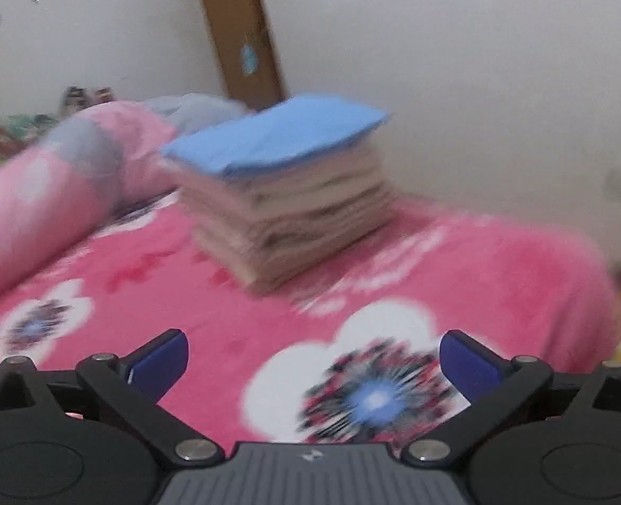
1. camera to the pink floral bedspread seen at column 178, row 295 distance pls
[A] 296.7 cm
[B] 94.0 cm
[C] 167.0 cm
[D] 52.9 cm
[D]
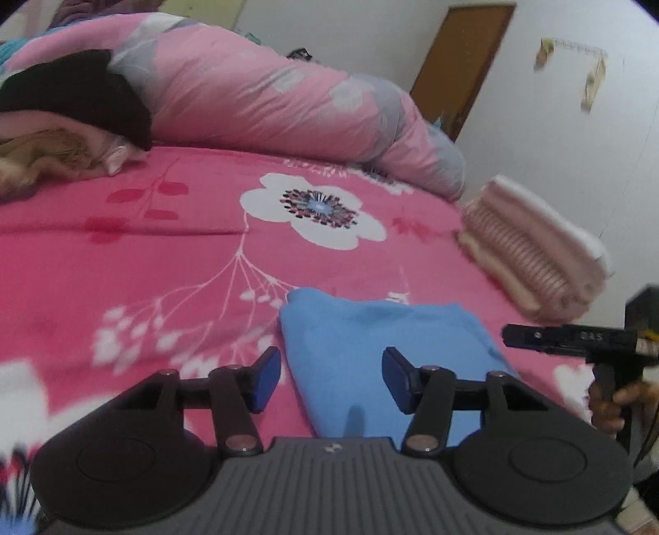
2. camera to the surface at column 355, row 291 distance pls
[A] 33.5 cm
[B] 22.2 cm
[A]
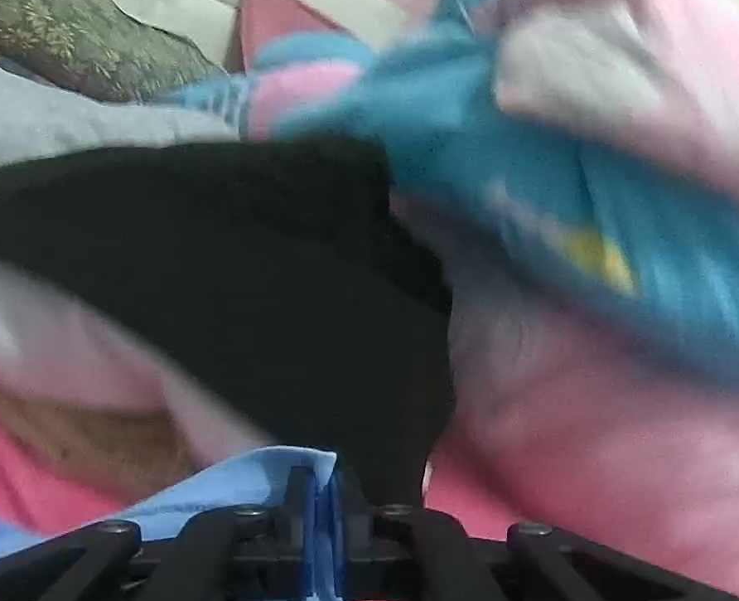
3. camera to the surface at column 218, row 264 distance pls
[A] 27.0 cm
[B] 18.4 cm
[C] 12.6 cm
[A]
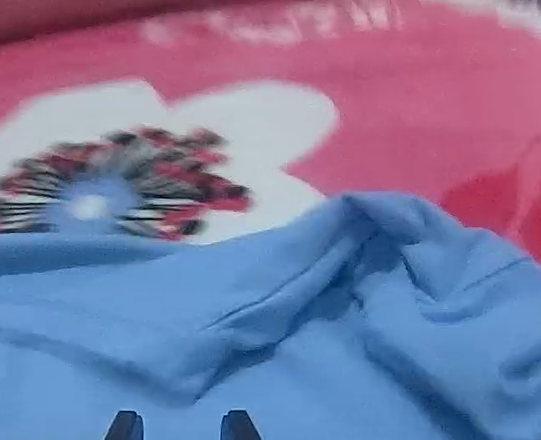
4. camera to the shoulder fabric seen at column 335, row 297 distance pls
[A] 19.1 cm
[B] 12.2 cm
[A]
